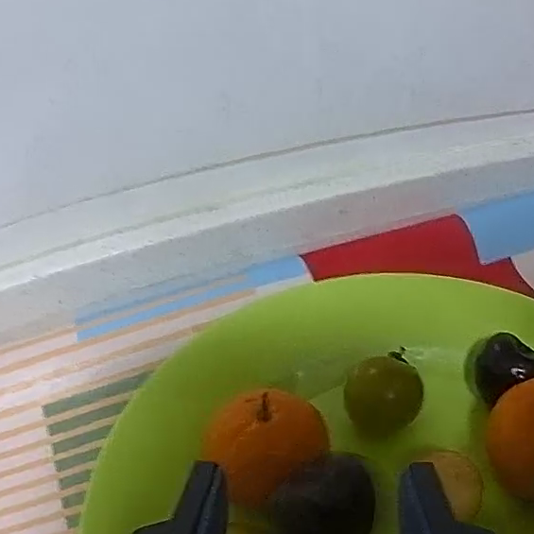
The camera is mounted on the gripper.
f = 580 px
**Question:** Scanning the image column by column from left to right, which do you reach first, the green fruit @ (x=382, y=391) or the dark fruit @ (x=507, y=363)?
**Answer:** the green fruit

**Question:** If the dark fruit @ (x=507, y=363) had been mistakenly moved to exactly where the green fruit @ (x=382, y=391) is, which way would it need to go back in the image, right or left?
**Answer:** right

